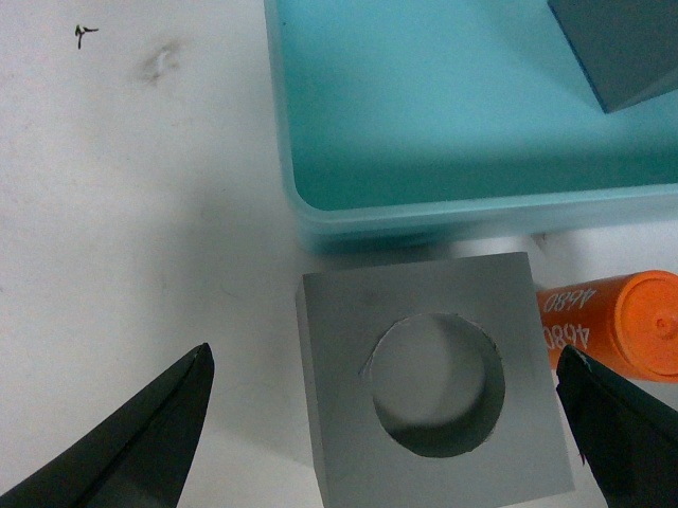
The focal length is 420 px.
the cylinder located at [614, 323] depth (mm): 165
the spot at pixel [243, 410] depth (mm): 214
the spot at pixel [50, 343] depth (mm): 208
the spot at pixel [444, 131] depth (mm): 259
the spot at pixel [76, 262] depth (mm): 217
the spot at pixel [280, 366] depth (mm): 220
